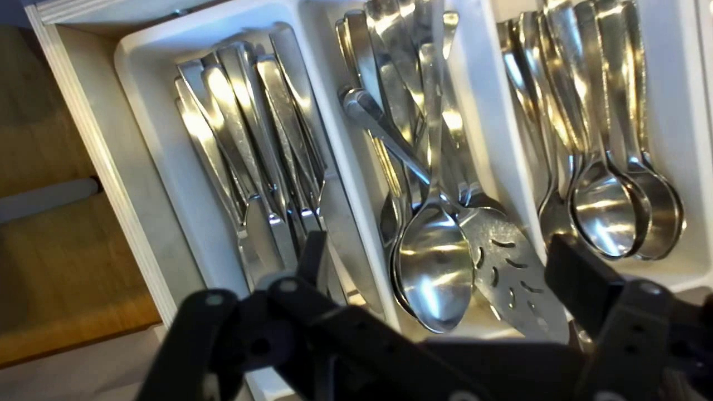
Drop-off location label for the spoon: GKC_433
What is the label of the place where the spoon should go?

The spoon should go to GKC_433.

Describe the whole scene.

A white organiser in an open drawer holds knives on the left, a mix of utensils in the middle and spoons on the right. Dark gripper parts cover much of the bottom of the view. A brown wooden surface and a grey handle can be seen beyond the drawer's edge on the left.

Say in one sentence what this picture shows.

It shows an open drawer with a white tray of silver cutlery, seen from above with black gripper parts in the foreground.

So how far away from us is the slotted server at column 506, row 268 in this picture? Use a full sentence.

Seen from the camera, the slotted server at column 506, row 268 lies at a depth of 30.4 centimeters.

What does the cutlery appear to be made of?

Shiny metal, likely stainless steel

Can you estimate how far the big spoon at column 434, row 268 is from the slotted server at column 506, row 268? Use a full sentence.

Between the slotted server at column 506, row 268 and the big spoon at column 434, row 268, the distance is 5.5 centimeters.

